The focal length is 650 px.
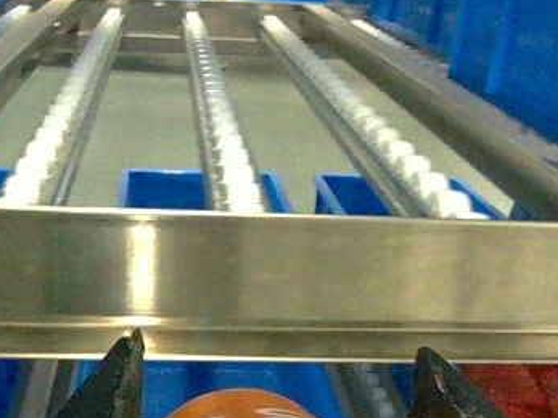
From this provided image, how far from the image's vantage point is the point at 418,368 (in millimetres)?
103

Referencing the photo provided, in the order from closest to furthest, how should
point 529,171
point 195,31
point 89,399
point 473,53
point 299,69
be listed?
point 89,399
point 529,171
point 473,53
point 299,69
point 195,31

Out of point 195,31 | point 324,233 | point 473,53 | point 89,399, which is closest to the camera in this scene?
point 89,399

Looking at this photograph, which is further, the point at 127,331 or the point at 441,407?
the point at 127,331

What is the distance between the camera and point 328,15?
3.744ft

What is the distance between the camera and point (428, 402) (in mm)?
93

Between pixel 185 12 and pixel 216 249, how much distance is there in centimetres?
94.1

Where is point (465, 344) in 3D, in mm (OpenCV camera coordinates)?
(115, 85, 420)

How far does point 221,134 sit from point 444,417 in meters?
0.501

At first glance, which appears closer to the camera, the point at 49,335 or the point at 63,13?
the point at 49,335

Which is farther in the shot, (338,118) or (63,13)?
(63,13)

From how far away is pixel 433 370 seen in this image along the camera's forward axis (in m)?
0.090

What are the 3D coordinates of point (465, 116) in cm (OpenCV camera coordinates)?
(17.2, -8.6, 62.9)

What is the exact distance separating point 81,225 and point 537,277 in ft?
0.891

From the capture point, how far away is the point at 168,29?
3.816ft

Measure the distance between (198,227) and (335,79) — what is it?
0.493 metres

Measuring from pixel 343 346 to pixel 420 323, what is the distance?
5.0 centimetres

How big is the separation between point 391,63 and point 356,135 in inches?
7.85

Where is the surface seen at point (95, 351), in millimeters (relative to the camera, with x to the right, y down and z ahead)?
(-112, 87, 383)

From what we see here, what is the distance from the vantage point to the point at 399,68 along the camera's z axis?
0.787m

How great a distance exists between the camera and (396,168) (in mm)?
556

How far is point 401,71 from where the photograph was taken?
779 millimetres

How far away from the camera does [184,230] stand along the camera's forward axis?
354 millimetres
